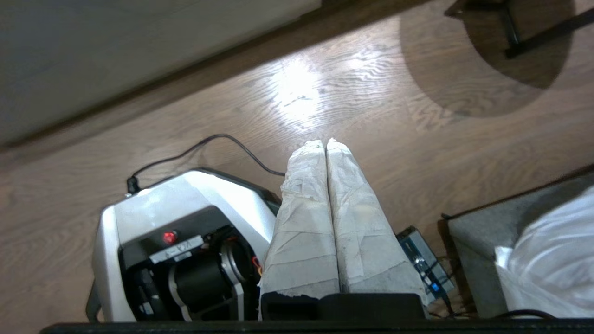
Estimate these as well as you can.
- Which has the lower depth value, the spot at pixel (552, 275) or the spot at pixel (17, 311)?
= spot at pixel (552, 275)
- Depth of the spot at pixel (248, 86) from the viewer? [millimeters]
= 857
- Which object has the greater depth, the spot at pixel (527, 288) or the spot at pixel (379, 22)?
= spot at pixel (379, 22)
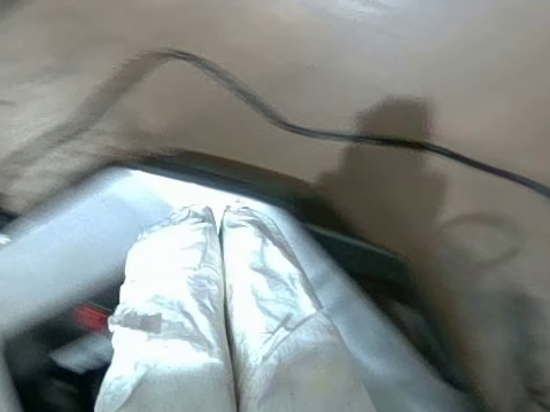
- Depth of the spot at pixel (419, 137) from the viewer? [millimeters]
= 883
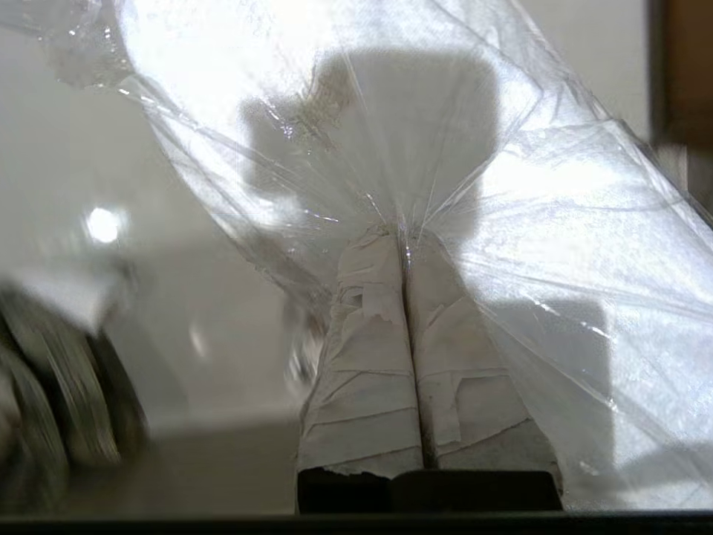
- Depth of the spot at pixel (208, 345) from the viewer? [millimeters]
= 503
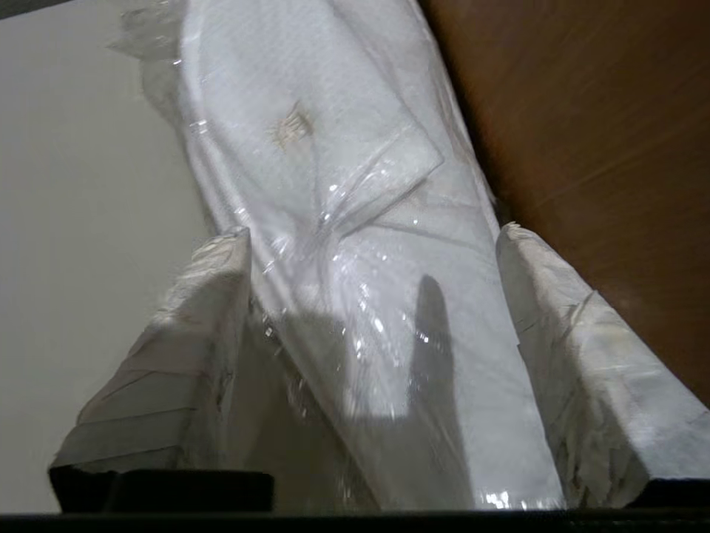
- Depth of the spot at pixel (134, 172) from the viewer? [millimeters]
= 200
